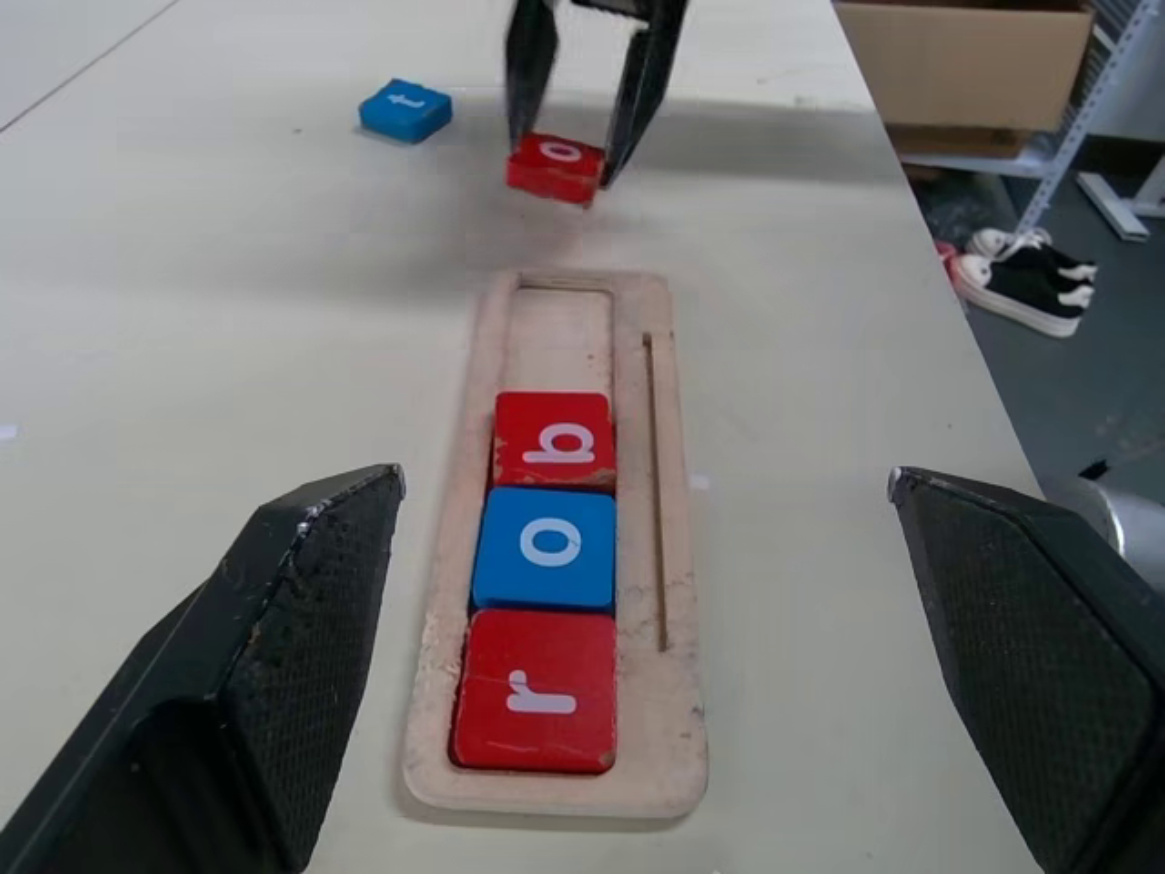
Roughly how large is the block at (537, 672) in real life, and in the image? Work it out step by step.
Physical span: about 3.1 cm
Endpoints: (533, 769), (540, 613)
Span in pixels = sqrt((540 - 533)^2 + (769 - 613)^2) = 156 px
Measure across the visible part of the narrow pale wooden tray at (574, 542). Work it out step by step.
Physical span: about 6.0 cm
Endpoints: (437, 537), (688, 547)
Span in pixels = sqrt((688 - 437)^2 + (547 - 537)^2) = 251 px
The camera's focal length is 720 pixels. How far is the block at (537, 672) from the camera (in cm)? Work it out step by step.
Distance = focal length * physical span / span in pixels = 720 * 3.1 / 156 = 14.3 cm
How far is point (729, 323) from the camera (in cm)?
23.3
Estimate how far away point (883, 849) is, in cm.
13.3
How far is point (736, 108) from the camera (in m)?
0.344
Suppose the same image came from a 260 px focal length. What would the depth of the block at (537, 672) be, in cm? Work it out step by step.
Distance = focal length * physical span / span in pixels = 260 * 3.1 / 156 = 5.2 cm
